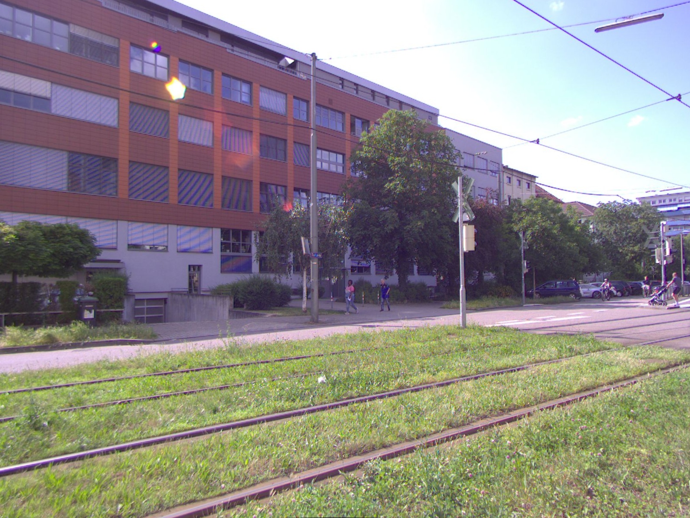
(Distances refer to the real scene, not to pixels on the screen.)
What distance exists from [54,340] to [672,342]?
15.0 meters

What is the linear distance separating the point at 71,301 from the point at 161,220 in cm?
1819

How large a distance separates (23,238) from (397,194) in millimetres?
20542

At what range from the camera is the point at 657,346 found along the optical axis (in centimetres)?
851

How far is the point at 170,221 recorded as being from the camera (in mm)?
32361

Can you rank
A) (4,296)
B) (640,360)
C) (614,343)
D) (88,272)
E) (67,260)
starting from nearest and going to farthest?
1. (640,360)
2. (614,343)
3. (4,296)
4. (67,260)
5. (88,272)

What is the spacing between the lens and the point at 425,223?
28974 mm

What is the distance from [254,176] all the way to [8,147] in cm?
1717

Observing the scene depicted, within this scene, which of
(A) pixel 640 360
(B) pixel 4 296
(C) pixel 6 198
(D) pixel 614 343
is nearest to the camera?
(A) pixel 640 360

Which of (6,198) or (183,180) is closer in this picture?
(6,198)

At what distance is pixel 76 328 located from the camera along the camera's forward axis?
11676 mm

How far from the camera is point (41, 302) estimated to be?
14.6 m

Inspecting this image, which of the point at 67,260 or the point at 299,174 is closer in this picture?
the point at 67,260

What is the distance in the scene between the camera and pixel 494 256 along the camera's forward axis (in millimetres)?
36367

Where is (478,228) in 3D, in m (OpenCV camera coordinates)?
(10.72, -2.31, 34.58)

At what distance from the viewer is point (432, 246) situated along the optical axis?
1253 inches

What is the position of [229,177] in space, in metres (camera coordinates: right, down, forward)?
(-9.82, -6.62, 35.83)

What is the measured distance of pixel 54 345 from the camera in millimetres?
11121

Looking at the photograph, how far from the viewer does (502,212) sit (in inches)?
1389

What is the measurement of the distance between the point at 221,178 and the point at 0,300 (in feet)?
75.8

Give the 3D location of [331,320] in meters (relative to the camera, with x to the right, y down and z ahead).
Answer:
(-0.54, 2.31, 16.63)

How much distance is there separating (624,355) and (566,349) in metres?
1.12

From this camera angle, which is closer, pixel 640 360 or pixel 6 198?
pixel 640 360
